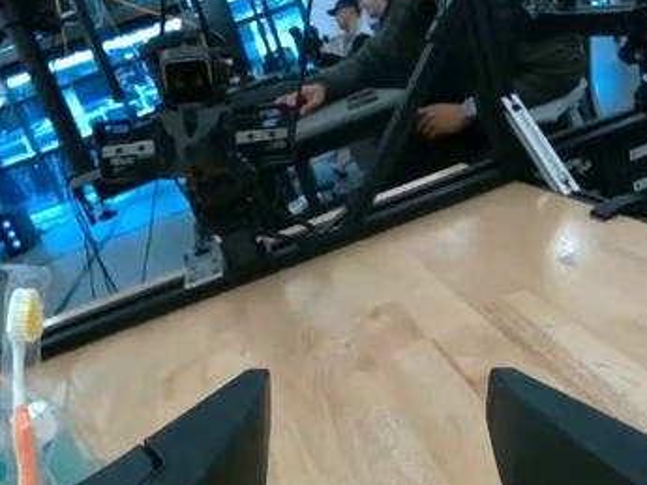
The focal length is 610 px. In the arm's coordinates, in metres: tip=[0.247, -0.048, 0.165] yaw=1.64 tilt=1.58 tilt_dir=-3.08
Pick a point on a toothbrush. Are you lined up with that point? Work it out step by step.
Toothbrush: pixel (25, 313)
Going straight down, the gripper lands: below the image
Offset right in the image ≈ -0.178 m
Offset up in the image ≈ 0.197 m
Image right, in the arm's axes = (cos(yaw), sin(yaw)) = (cos(1.64), sin(1.64)) = (-0.069, 0.998)
Image up, in the arm's axes = (-sin(yaw), cos(yaw)) = (-0.998, -0.069)
Move = offset right × image right + offset up × image up = -0.178 × (-0.069, 0.998) + 0.197 × (-0.998, -0.069) = (-0.184, -0.191) m
Goal = tip + move = (0.247, -0.048) + (-0.184, -0.191) = (0.063, -0.239) m
Distance to move = √((-0.184)² + (-0.191)²) = 0.265 m
Lined up (within 0.02 m)? 0.265 ≥ 0.02, so no
